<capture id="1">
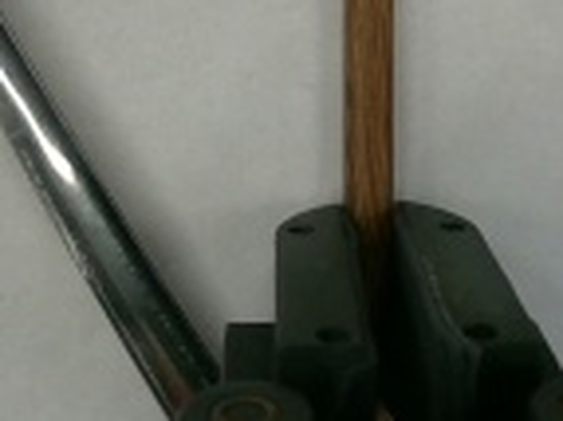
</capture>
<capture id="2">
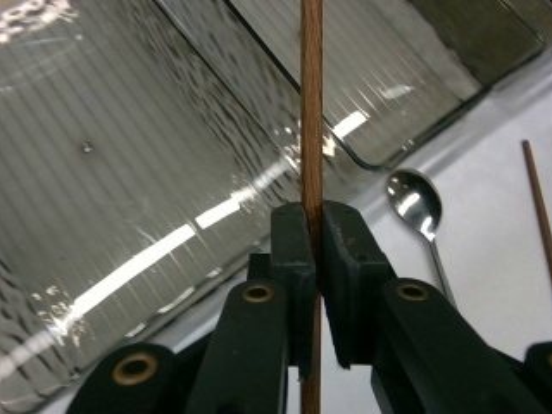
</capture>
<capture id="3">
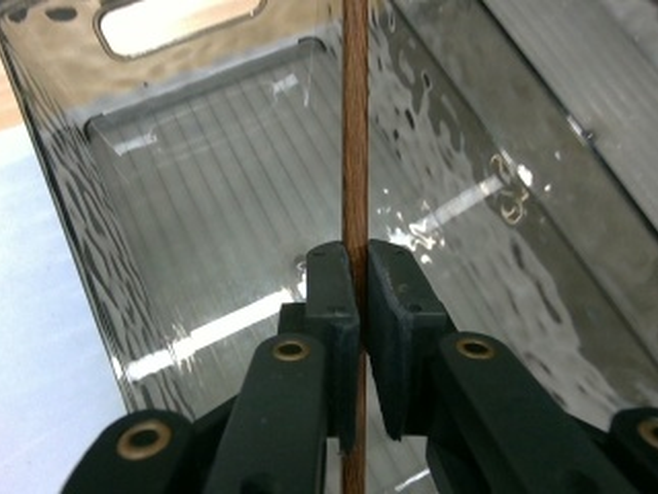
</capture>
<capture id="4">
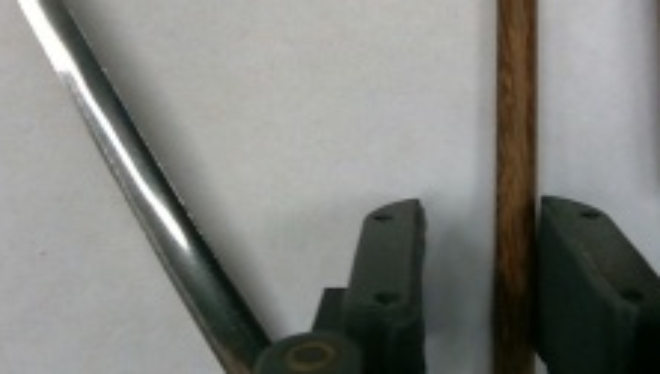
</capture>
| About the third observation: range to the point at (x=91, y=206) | 187 mm |
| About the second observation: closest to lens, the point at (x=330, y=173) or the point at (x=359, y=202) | The point at (x=330, y=173) |
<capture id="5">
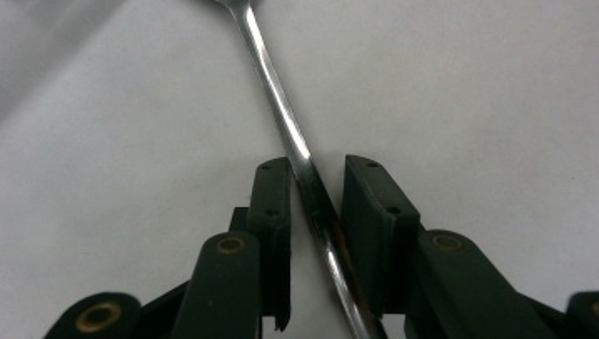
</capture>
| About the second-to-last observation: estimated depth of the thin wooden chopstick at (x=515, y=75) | 104 mm |
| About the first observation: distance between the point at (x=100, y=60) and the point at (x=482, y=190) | 50 mm |
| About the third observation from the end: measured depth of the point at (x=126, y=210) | 229 mm |
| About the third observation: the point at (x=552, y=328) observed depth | 216 mm |
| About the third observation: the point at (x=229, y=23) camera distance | 240 mm |
